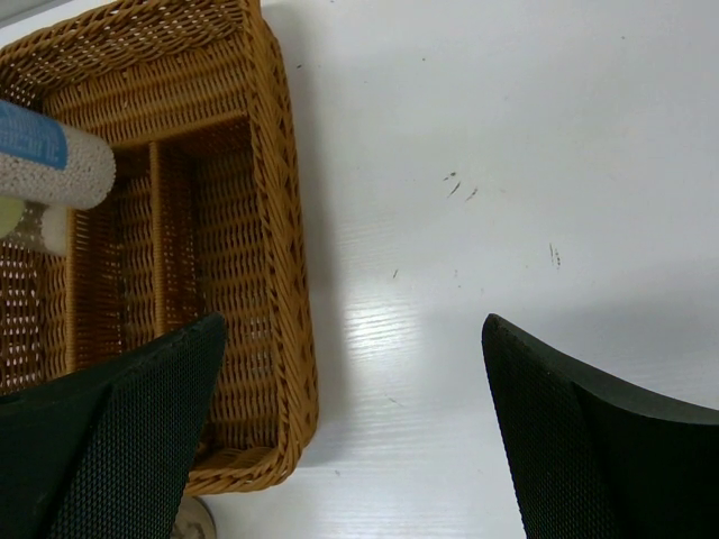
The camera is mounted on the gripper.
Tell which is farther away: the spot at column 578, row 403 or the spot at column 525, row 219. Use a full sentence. As for the spot at column 578, row 403 and the spot at column 525, row 219, the farther away is the spot at column 525, row 219.
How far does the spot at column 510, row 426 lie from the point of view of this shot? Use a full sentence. The z-distance from the camera to the spot at column 510, row 426 is 12 centimeters.
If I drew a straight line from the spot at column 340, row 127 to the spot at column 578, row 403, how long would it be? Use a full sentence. The spot at column 340, row 127 and the spot at column 578, row 403 are 33 centimeters apart.
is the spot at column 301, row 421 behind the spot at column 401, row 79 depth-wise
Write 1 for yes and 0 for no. 0
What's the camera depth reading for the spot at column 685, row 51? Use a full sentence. The camera sees the spot at column 685, row 51 at a depth of 31 centimeters.
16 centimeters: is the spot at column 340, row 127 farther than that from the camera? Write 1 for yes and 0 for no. 1
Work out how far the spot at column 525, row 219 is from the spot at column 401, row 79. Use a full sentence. The spot at column 525, row 219 and the spot at column 401, row 79 are 15 centimeters apart.
